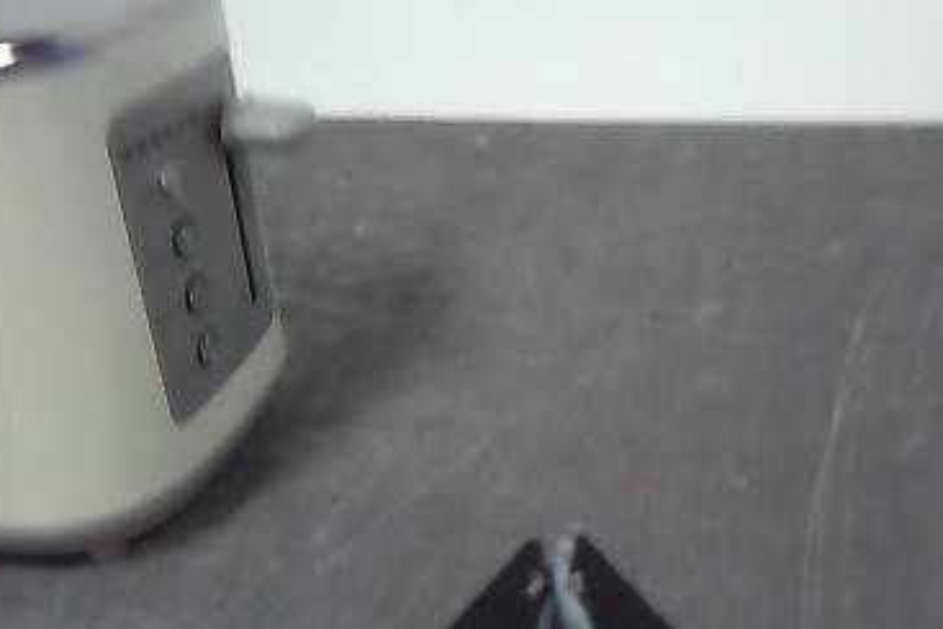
Is the gripper currently to the right of the toaster at 3,324, so that it must move left? True or false?
true
What's the along-axis gap between the gripper tips and the toaster at 3,324 (mm)?
217
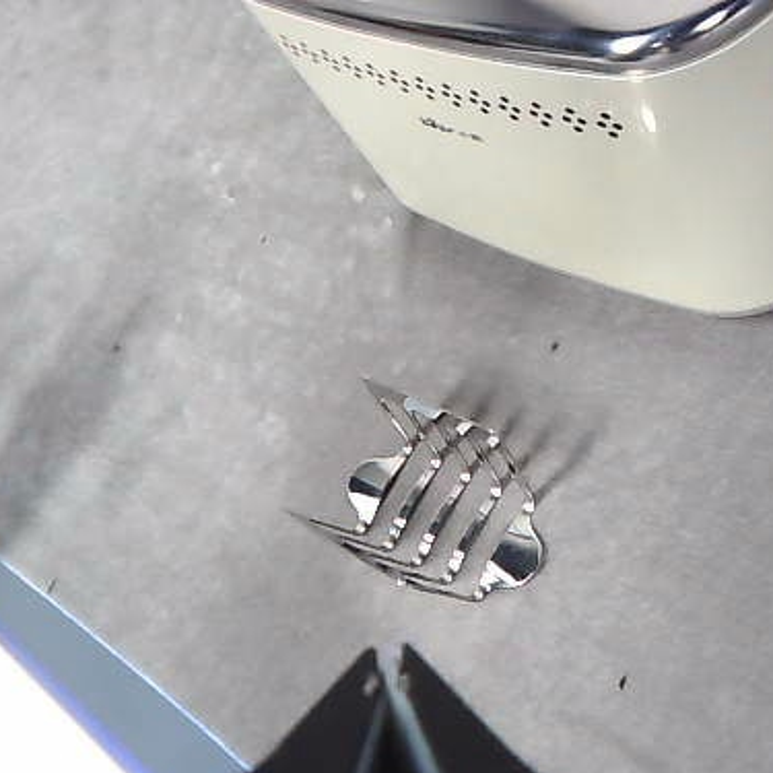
Is the gripper currently to the right of the toaster at 683,153, so that it must move left? True or false?
false
What's the along-axis gap between the gripper tips and the toaster at 683,153 (mm)?
219
